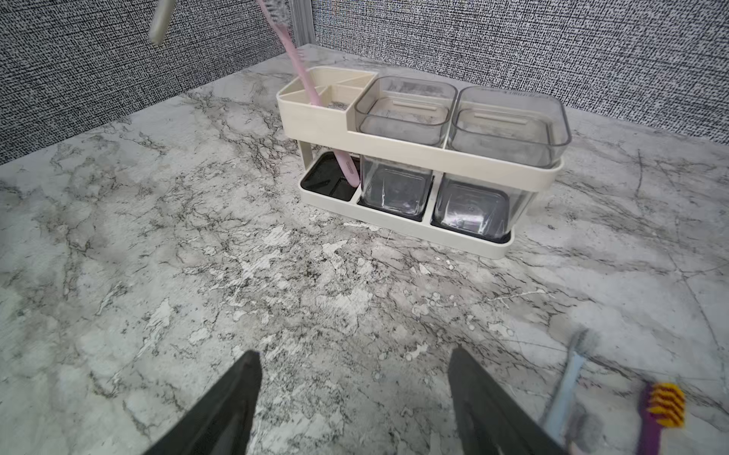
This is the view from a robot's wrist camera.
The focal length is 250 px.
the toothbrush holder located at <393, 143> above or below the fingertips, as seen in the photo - above
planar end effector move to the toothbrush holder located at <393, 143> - right by 29 mm, then up by 50 mm
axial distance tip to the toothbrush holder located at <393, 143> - 142 mm
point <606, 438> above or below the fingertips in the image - below
